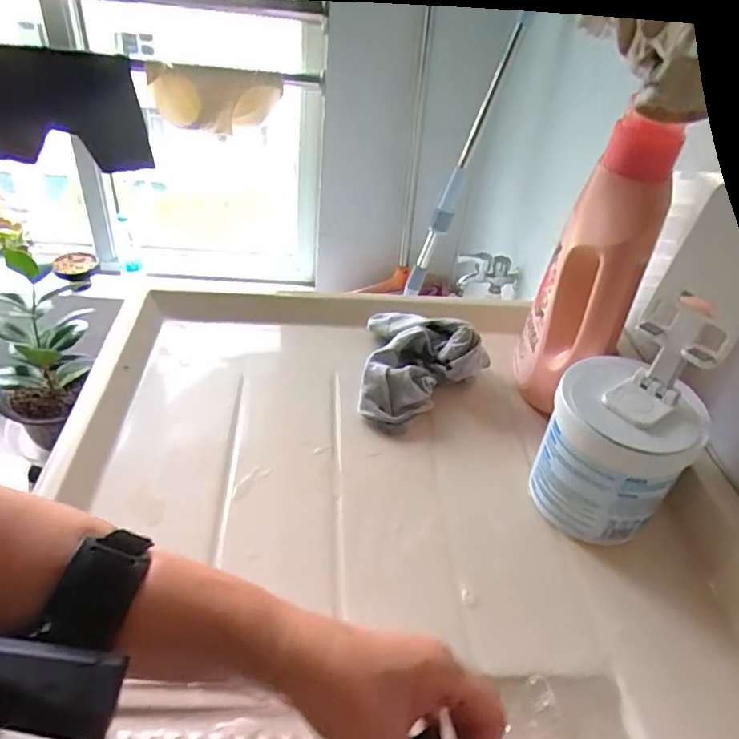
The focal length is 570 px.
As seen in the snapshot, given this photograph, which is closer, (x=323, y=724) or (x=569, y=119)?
(x=323, y=724)

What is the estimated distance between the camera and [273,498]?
19.54 inches

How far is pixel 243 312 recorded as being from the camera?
0.674m

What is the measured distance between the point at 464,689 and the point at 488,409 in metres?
0.336

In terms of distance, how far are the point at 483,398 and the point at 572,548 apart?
7.26 inches

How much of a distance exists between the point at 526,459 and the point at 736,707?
0.239 metres

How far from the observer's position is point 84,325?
144.6 cm

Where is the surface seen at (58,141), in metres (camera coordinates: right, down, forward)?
(-0.824, -0.605, 1.503)

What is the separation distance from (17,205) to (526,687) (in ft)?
5.806

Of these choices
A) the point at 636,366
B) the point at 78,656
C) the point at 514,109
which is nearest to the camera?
the point at 78,656

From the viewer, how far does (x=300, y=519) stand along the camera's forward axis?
485 mm

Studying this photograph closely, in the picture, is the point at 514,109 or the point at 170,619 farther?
the point at 514,109

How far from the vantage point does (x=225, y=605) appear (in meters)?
0.295

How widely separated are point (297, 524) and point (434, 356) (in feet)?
0.785

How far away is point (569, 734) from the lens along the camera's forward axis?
38.4cm

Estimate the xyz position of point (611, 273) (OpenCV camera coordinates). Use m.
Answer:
(0.208, -0.082, 0.485)

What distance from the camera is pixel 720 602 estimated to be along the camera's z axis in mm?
440

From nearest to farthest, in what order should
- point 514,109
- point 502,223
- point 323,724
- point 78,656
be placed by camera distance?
point 78,656 → point 323,724 → point 514,109 → point 502,223

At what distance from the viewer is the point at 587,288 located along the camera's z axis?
0.510 metres

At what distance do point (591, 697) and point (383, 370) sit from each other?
1.063 ft

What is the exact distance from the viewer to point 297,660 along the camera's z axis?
289mm

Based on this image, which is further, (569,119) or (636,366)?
(569,119)

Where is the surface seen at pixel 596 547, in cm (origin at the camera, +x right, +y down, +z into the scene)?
(19.3, 15.1, 48.0)
